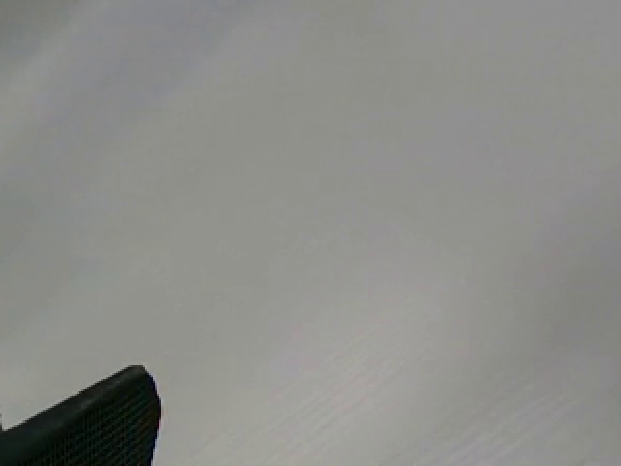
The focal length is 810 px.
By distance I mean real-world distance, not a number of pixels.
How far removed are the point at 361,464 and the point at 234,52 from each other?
255mm

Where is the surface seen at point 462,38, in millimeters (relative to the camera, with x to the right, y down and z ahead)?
(79, -100, 417)

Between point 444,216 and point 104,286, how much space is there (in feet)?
0.662

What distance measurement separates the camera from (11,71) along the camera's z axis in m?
0.584

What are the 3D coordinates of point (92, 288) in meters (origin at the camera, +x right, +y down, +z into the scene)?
(-0.122, 0.032, 0.475)

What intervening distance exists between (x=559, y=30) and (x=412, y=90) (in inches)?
3.10

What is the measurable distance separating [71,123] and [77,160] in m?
0.030

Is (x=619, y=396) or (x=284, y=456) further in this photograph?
(x=284, y=456)

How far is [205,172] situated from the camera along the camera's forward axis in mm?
466

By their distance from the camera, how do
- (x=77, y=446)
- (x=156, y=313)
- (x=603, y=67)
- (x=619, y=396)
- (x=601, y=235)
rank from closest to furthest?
(x=77, y=446), (x=619, y=396), (x=601, y=235), (x=603, y=67), (x=156, y=313)

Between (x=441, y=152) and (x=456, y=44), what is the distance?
61mm

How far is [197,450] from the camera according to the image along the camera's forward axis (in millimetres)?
402

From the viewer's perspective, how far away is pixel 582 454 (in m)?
0.315

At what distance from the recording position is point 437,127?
15.95 inches

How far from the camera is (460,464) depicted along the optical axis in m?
0.337

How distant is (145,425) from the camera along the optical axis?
0.144 meters

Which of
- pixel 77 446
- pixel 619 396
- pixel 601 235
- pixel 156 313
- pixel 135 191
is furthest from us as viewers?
pixel 135 191

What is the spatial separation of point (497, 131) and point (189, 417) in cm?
20.8

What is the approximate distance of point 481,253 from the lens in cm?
36.9

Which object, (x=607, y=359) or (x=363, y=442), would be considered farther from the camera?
(x=363, y=442)

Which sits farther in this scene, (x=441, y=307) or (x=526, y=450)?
(x=441, y=307)

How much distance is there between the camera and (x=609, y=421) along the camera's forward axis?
12.37 inches

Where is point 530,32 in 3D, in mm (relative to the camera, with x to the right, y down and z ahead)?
(110, -100, 400)
